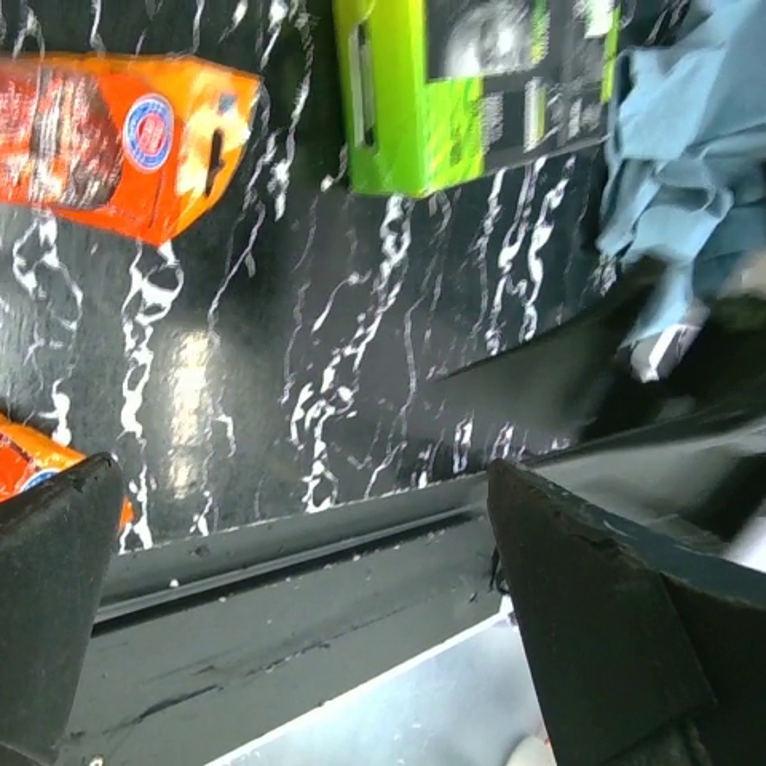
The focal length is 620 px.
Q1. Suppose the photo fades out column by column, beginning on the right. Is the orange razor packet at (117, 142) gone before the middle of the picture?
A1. no

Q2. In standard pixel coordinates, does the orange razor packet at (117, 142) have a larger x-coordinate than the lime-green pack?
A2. no

